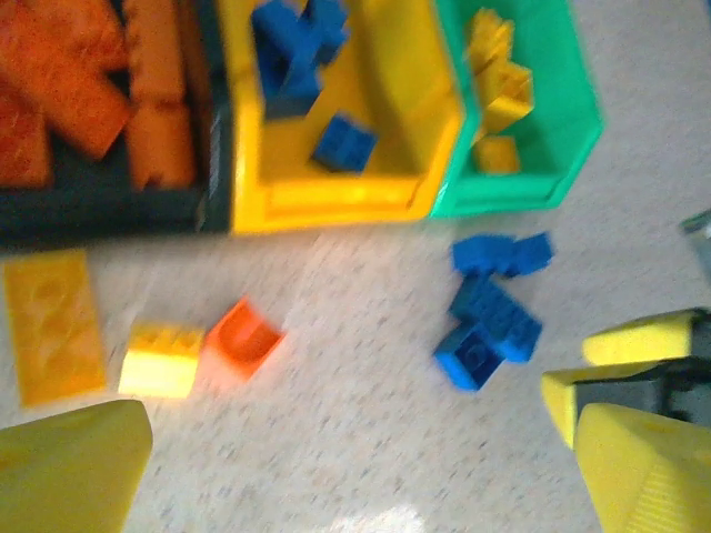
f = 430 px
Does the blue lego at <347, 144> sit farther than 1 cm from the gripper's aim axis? Yep
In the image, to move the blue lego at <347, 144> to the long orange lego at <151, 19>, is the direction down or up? Up
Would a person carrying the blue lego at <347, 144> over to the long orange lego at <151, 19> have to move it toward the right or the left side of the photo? Left
